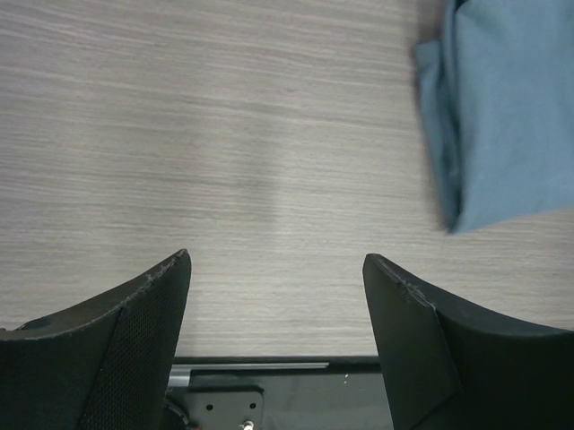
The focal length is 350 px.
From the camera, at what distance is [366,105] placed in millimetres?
318

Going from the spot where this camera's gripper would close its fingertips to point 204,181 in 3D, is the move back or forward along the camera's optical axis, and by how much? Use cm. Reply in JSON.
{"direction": "forward", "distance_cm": 15.2}

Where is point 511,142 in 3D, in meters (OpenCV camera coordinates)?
(0.212, -0.070, 0.330)

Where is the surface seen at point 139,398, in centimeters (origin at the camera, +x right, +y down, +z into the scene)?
(-4.0, 4.9, 9.4)

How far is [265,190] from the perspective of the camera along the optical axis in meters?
0.312

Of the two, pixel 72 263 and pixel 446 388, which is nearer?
pixel 446 388

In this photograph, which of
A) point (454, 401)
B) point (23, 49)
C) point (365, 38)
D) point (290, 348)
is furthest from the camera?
point (290, 348)

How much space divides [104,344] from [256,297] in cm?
25.4

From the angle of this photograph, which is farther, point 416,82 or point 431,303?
point 416,82

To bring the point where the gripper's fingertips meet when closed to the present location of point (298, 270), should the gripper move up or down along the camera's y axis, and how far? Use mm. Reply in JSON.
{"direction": "down", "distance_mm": 31}

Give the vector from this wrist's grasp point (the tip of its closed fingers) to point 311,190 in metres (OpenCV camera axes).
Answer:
(0.025, -0.042, 0.171)

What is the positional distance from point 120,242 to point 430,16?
34.0 centimetres

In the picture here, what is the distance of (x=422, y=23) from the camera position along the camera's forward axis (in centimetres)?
31.6

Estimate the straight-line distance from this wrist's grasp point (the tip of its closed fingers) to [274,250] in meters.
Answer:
0.173

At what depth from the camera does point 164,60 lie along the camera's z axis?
11.07 inches

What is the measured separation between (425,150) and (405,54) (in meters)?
0.089

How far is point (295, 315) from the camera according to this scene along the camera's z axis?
33.5 centimetres

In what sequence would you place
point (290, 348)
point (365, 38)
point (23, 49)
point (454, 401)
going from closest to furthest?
point (454, 401) < point (23, 49) < point (365, 38) < point (290, 348)

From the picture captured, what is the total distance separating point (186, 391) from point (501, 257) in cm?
34.5

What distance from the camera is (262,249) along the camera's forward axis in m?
0.319

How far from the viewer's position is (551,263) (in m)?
0.383

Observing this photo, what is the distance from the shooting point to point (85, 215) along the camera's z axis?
0.287 meters

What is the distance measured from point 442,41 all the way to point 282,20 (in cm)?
14.2

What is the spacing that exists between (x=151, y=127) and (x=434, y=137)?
10.08 inches

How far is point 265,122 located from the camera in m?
0.303

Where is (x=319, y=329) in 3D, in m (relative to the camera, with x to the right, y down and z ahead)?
(0.031, 0.109, 0.342)
